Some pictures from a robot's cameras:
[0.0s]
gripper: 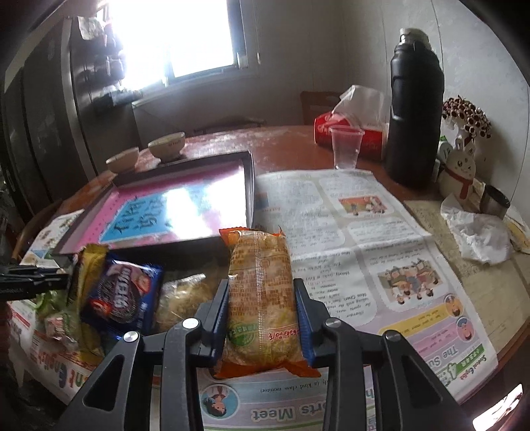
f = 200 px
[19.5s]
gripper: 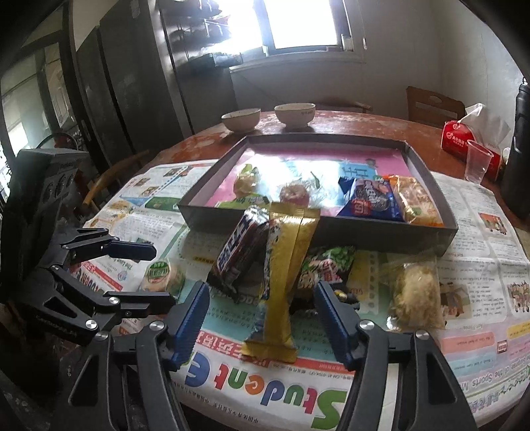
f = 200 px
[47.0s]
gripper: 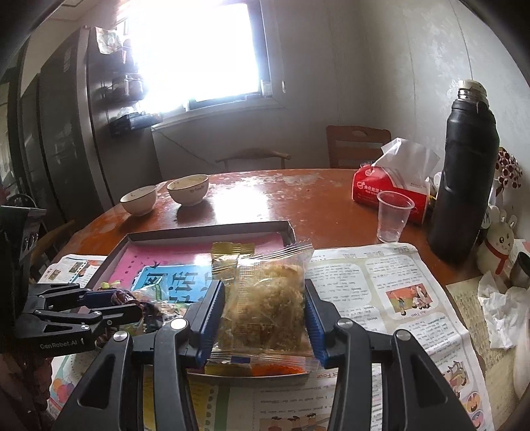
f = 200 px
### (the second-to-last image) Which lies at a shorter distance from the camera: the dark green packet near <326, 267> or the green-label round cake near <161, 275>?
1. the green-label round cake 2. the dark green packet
2

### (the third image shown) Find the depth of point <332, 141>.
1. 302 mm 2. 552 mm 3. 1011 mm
3

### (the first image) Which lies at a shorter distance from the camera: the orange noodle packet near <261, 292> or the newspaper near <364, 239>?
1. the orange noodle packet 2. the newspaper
1

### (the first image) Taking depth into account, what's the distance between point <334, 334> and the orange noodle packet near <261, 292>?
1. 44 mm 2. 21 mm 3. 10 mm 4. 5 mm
1

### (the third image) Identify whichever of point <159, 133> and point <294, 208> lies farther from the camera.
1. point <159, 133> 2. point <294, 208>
1

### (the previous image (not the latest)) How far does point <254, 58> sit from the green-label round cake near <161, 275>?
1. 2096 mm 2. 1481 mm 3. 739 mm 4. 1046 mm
2

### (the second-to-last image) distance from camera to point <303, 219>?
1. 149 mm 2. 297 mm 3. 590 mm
1

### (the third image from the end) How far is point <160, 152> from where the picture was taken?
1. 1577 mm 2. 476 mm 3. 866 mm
2

